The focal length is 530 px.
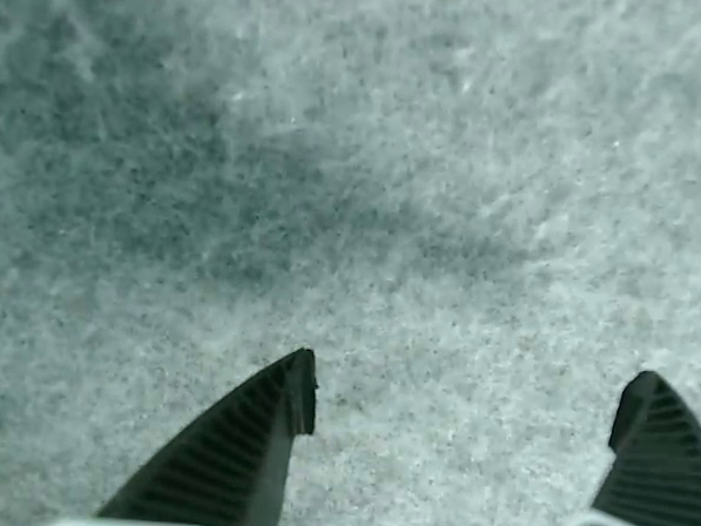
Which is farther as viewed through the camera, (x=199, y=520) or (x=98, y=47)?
(x=98, y=47)

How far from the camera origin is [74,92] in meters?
0.135

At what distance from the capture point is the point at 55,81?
0.442 ft

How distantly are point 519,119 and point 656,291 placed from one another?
61mm

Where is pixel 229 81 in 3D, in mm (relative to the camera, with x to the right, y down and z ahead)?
(-30, -45, 133)

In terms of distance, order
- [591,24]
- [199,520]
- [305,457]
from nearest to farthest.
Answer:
[199,520], [591,24], [305,457]

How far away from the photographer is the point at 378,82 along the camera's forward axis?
133 mm

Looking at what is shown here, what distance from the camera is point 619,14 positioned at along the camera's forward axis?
129 millimetres

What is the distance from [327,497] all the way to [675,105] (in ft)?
0.471

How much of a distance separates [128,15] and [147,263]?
6.2 cm

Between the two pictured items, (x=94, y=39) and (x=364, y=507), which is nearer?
(x=94, y=39)

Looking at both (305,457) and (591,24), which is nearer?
(591,24)

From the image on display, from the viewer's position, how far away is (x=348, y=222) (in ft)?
0.460

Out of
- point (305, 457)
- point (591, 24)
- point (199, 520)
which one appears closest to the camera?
point (199, 520)

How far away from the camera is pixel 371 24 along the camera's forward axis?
130 mm

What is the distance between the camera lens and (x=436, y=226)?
0.459 ft

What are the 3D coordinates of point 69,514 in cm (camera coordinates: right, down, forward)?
(-8.4, 7.5, 16.1)

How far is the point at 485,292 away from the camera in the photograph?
0.144 metres

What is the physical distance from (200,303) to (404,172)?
66 mm

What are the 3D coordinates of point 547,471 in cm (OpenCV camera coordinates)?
(5.8, 6.1, 15.5)

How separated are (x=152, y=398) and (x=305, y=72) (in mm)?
100

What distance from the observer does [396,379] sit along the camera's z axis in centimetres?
15.0

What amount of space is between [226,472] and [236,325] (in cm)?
6.5
